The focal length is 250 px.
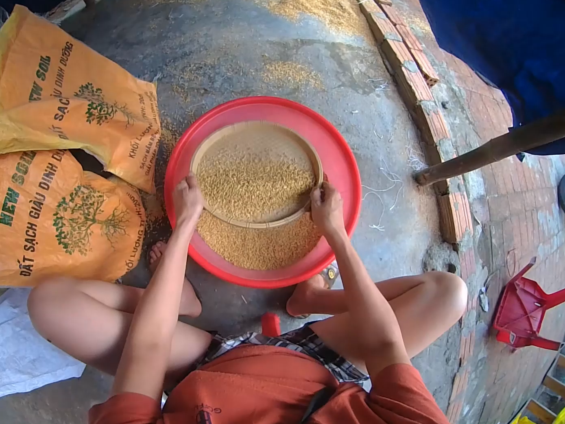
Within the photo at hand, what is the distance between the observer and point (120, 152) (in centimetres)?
54.9

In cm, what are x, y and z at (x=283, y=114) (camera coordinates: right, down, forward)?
(0.7, -25.5, 62.3)

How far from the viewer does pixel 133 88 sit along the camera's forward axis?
0.592m

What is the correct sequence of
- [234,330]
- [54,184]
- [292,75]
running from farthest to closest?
1. [292,75]
2. [234,330]
3. [54,184]

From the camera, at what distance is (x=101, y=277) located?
1.510 ft

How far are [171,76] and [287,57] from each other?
1.384ft

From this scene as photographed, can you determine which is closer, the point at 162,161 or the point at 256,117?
the point at 256,117

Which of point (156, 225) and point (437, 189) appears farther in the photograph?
point (437, 189)

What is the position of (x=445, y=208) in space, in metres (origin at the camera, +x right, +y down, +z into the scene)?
(0.580, -0.020, 0.747)

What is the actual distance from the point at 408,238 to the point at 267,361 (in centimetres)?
63.6

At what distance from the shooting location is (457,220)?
713mm

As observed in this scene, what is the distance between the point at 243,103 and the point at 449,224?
76.5 centimetres

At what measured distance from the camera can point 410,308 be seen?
1.176ft

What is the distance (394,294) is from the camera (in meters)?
0.396

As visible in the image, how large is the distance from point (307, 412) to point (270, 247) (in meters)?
0.473

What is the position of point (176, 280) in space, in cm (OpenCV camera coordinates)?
(-17.1, 11.2, 36.9)

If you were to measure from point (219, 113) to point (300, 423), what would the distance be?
0.640 m

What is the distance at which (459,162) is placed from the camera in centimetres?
56.8

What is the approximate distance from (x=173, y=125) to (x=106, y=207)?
354 millimetres

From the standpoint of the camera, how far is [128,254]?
543 mm

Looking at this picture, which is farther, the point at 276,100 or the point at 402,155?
the point at 402,155

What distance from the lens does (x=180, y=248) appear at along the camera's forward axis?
15.23 inches

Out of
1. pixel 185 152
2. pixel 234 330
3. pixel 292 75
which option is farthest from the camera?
pixel 292 75
